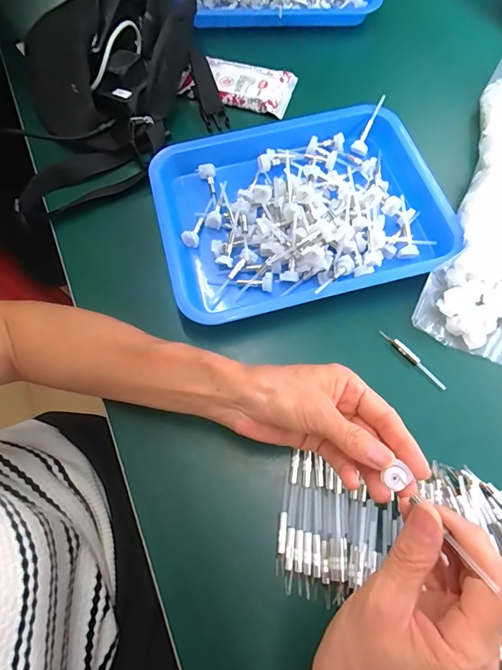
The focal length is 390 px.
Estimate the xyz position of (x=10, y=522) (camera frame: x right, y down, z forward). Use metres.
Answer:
(-0.167, 0.130, 0.273)

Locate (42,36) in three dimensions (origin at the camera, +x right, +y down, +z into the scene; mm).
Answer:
(-256, -367, 482)

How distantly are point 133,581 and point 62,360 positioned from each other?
253 millimetres

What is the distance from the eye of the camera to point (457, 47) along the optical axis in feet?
1.834

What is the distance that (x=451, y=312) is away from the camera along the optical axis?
14.29 inches

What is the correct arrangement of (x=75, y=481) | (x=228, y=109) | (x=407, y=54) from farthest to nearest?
(x=407, y=54)
(x=228, y=109)
(x=75, y=481)

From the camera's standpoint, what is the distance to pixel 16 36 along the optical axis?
1.619 ft

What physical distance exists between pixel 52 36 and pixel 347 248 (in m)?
0.452

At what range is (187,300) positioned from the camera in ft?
1.168

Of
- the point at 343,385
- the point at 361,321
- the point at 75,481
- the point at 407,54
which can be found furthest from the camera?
the point at 407,54

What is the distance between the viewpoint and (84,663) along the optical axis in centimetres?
34.1

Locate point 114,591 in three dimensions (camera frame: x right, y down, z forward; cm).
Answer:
(-13.7, 25.8, 39.5)

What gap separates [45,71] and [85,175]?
0.164 metres

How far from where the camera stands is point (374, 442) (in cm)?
25.8

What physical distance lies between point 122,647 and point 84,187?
1.577 feet

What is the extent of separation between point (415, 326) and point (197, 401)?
21.2 cm

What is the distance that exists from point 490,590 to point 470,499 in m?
0.135

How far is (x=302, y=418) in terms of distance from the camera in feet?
0.841

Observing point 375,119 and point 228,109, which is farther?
point 228,109

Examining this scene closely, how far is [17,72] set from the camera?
1.646ft

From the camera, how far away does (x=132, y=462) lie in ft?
1.073

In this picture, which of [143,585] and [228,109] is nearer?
[143,585]

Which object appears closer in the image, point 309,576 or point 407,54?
point 309,576
